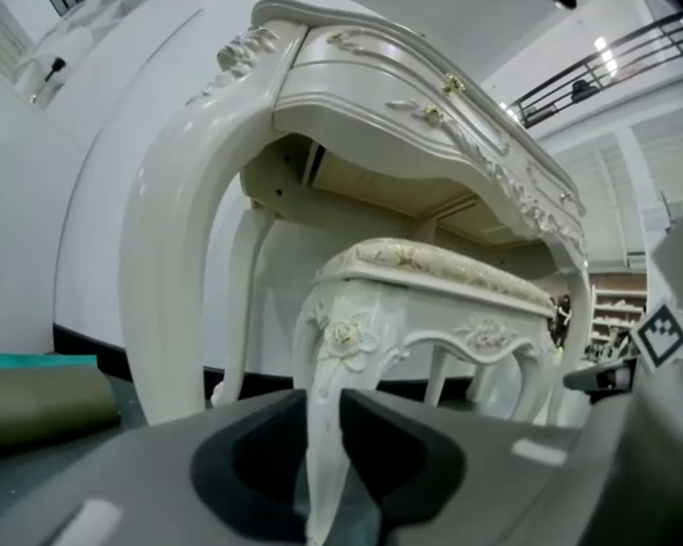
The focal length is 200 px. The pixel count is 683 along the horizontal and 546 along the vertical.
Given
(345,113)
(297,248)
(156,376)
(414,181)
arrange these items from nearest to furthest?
(156,376)
(345,113)
(414,181)
(297,248)

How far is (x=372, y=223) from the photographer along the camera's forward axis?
55.7cm

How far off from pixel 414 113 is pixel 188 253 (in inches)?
9.18

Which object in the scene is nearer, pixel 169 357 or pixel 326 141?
pixel 169 357

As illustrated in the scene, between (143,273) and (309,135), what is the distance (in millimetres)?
188

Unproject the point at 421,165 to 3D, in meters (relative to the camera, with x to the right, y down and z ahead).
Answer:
(0.081, -0.108, 0.189)

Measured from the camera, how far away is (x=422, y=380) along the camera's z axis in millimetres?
660

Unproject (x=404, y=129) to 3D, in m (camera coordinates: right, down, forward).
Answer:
(0.059, -0.131, 0.163)

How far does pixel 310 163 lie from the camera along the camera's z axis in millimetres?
390

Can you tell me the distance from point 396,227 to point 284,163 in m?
0.344

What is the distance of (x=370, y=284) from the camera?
154mm

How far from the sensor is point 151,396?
0.322 feet

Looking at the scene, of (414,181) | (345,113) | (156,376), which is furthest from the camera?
(414,181)

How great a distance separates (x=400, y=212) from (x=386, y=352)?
49.9 cm

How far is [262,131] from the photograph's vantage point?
159mm

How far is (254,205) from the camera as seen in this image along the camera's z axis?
40.7 cm

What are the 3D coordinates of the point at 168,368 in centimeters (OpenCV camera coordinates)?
(-12.4, 6.7, 10.4)

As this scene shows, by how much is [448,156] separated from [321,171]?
285mm

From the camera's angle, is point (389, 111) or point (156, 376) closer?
point (156, 376)

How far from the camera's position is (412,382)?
0.641 m

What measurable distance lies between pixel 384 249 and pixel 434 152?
12.2 centimetres

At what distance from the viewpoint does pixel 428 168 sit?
194 millimetres

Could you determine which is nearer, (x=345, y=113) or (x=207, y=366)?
(x=345, y=113)
